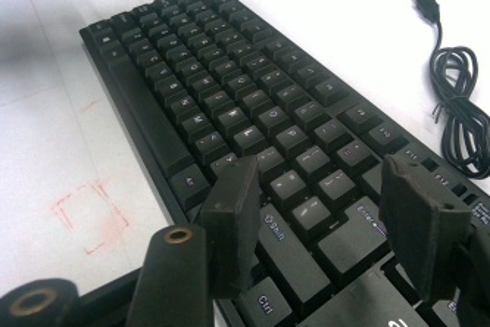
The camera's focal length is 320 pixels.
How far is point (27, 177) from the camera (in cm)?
19.1
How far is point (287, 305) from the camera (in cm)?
12.4
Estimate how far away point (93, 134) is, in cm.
21.1
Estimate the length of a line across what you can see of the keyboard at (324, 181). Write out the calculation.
Actual span ≈ 13.2 cm
Endpoints: (221, 312), (380, 111)
Apparent span = √((380 − 221)² + (312 − 111)²) = 256 px
